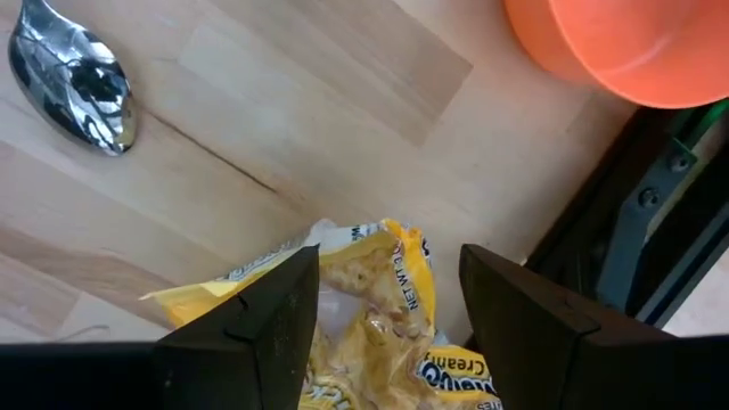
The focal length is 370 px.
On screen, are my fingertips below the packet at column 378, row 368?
No.
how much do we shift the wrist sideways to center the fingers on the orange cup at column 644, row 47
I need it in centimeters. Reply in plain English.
Laterally, the orange cup at column 644, row 47 lies away from the gripper tips by 12.0 cm right.
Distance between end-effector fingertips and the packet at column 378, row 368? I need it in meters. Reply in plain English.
Measured at the fingertips, my distance to the packet at column 378, row 368 is 0.046 m.
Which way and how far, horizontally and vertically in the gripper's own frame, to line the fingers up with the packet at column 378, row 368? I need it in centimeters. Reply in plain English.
The in-plane displacement from the gripper axis to the packet at column 378, row 368 amounts to 0.5 cm left and 4.5 cm down.
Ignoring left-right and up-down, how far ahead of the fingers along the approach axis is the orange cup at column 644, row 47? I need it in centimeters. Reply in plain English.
The along-axis distance from the fingertips to the orange cup at column 644, row 47 works out to 9.0 cm.
